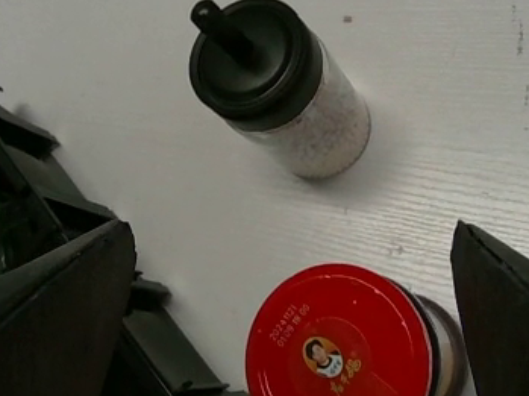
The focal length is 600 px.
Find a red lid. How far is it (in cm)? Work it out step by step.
Pixel: (338, 349)
Endpoints: (246, 364), (431, 364)
Span in the image = 431 − 246 = 185 px
True span ≈ 6.5 cm
Distance from the camera = focal length × true span / span in the image = 600 × 6.5 / 185 = 21.1 cm
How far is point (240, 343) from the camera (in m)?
0.36
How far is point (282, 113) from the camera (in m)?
0.28
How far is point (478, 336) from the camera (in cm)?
12.5
